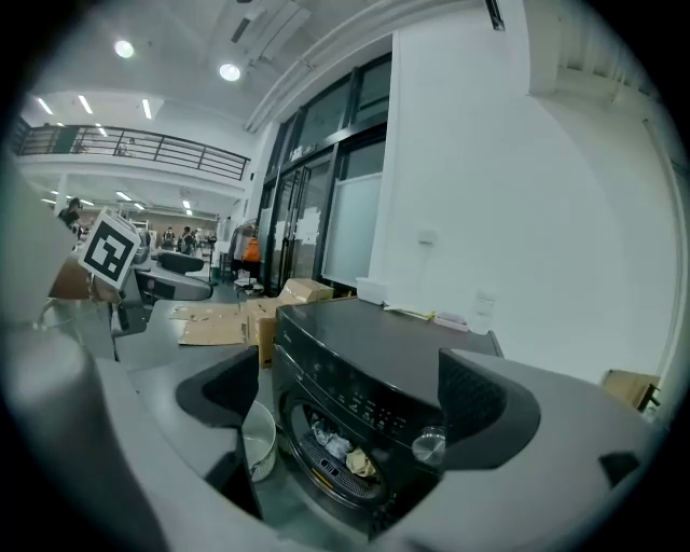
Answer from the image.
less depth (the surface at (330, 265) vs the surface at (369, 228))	the surface at (369, 228)
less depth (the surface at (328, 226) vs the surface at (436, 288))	the surface at (436, 288)
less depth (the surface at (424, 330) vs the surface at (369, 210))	the surface at (424, 330)
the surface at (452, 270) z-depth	2.7 feet
